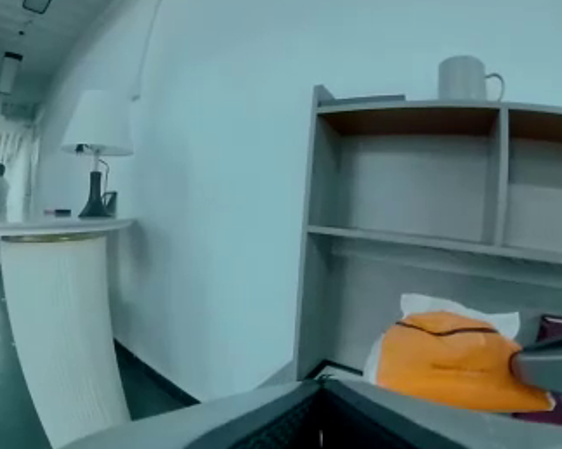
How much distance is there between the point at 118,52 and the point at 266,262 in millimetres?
1628

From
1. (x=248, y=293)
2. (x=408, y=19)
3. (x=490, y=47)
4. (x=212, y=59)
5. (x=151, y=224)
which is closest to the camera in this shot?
(x=490, y=47)

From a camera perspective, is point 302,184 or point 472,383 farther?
point 302,184

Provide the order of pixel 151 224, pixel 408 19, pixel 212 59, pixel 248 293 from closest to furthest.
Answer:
pixel 408 19 → pixel 248 293 → pixel 212 59 → pixel 151 224

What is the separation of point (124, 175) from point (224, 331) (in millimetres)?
879

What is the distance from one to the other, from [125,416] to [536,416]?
1.132 meters

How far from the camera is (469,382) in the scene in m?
0.147

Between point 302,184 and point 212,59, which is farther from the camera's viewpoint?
point 212,59

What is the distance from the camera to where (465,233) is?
1.366ft

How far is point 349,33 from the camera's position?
0.558 meters

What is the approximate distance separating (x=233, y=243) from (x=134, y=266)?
63.5cm

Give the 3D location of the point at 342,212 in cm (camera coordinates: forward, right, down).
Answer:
(56.2, 13.4, -2.8)

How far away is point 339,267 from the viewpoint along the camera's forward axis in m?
0.563

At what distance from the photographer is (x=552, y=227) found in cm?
32.0

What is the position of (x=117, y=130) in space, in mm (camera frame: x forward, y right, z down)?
(725, -488, -280)

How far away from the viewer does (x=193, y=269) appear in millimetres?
853

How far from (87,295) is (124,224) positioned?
0.219 metres

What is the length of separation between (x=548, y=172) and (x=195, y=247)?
93.4 centimetres

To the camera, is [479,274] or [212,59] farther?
[212,59]

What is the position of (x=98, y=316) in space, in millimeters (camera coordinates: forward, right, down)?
(667, -533, 247)

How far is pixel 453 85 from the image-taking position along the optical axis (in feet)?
1.123

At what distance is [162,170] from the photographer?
0.968 metres

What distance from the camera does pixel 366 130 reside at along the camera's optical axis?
1.674 feet
